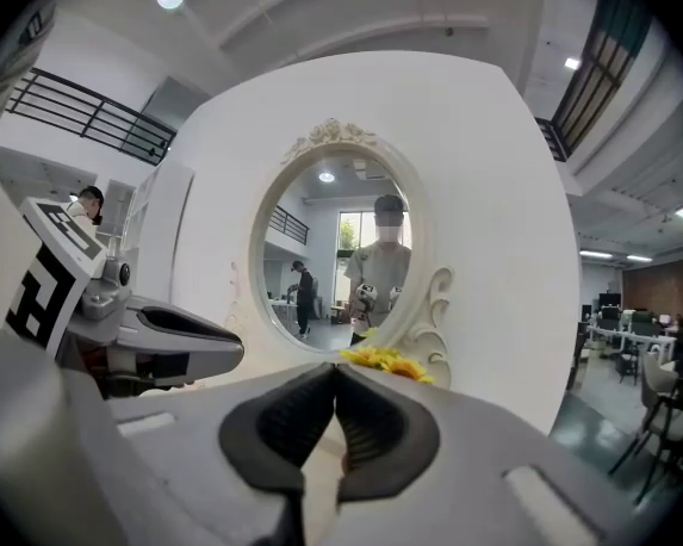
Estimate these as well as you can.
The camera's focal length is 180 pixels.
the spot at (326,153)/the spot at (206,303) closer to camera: the spot at (326,153)
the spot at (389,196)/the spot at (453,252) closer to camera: the spot at (453,252)
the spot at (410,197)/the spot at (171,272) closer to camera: the spot at (410,197)
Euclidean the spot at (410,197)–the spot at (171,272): 1.47 m
